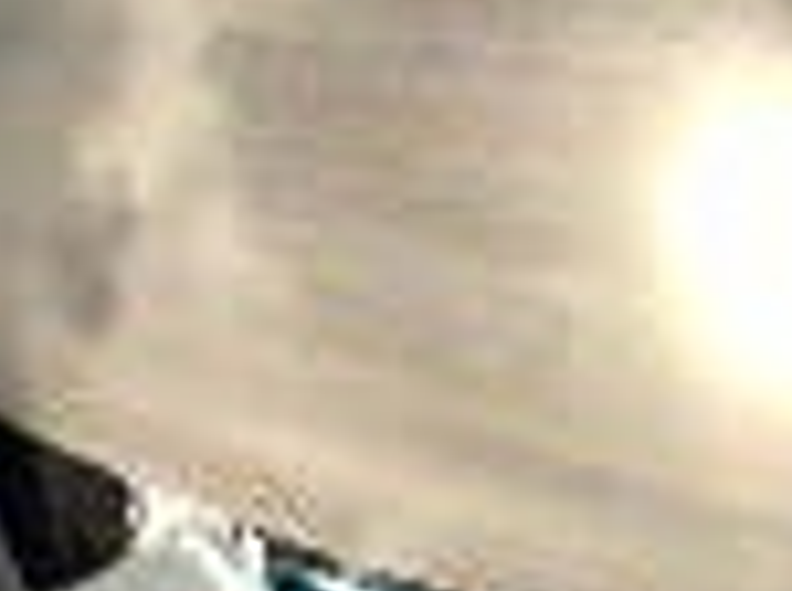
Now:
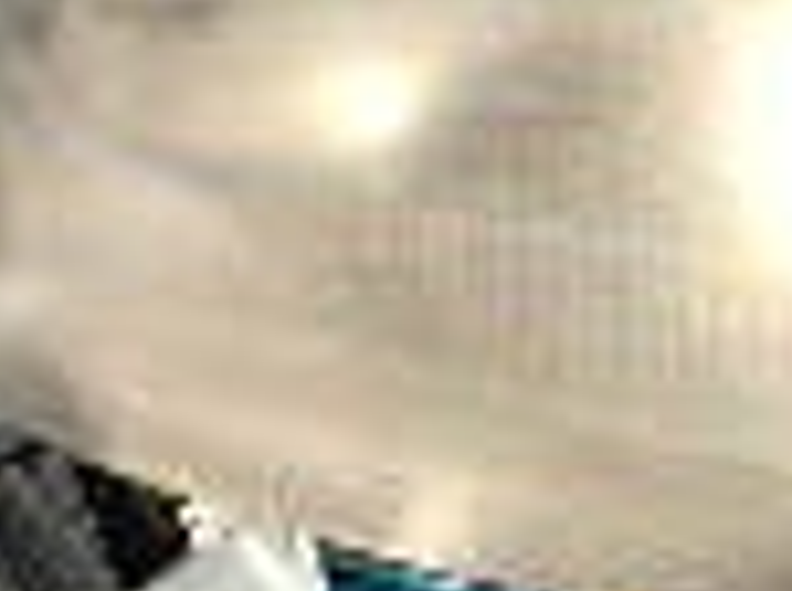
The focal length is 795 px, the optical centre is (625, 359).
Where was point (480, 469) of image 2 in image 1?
[453, 486]
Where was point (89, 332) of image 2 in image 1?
[92, 330]
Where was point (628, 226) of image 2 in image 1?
[614, 286]
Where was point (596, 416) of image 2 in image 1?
[572, 448]
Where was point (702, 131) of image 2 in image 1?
[697, 213]
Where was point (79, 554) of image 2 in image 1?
out of view
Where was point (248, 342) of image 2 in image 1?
[245, 351]
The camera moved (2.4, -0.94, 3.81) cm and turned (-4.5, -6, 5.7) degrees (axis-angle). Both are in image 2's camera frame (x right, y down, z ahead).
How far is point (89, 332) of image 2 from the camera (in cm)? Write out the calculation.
Same point in image 1: (92, 330)
Lens distortion: too large to triangulate
Depth by eye ≈ 37.9 cm
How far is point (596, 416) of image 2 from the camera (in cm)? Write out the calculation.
Same point in image 1: (572, 448)
Lens distortion: small
Without the rotation = (572, 448) rotated by (4.5, 6, -5.7) degrees = (661, 386)
Parallax in x = 661 - 596 = 65 px
Pixels from centre = 661 - 625 = 36 px
Depth = (focal length · move right - pixels from centre · move ahead) / parallax = (795 · 2.4 - 36 · 3.81) / 65 = (1908 - 137.16) / 65 = 1770.84 / 65 = 27.2 cm
